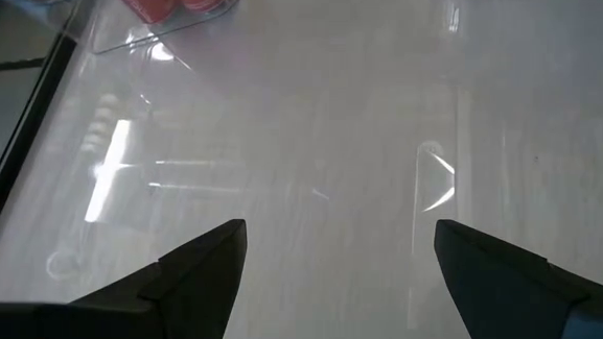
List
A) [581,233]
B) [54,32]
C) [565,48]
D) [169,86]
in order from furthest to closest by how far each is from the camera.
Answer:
1. [54,32]
2. [169,86]
3. [565,48]
4. [581,233]

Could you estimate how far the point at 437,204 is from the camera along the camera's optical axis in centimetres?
23.8

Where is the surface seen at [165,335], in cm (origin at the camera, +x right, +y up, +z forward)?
(-2.5, -3.0, 6.1)

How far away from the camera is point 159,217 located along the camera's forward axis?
12.63 inches

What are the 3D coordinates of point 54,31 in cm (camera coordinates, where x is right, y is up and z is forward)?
(-34.2, 19.1, 48.3)

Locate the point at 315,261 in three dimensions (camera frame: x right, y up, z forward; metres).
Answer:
(0.010, -0.069, 0.253)

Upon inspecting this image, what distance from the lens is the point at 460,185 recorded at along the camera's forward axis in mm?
237

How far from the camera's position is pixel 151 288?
0.06m

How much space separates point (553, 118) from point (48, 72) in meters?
0.57

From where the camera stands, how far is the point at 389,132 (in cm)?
27.1

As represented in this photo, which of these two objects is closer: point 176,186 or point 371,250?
point 371,250

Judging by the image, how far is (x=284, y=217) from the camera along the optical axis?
0.28 metres

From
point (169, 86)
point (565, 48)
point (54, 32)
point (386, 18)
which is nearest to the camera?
point (565, 48)

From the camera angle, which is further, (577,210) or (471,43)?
(471,43)

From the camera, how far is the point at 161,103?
1.245ft

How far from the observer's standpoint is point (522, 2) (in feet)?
0.90

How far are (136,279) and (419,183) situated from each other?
0.712ft

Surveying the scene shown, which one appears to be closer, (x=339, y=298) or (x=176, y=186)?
(x=339, y=298)

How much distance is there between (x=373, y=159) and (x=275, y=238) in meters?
0.10

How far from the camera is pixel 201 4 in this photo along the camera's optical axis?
15.07 inches

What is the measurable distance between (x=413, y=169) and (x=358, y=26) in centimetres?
15.6

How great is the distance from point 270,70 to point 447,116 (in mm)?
176

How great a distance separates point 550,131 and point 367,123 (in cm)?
13.1
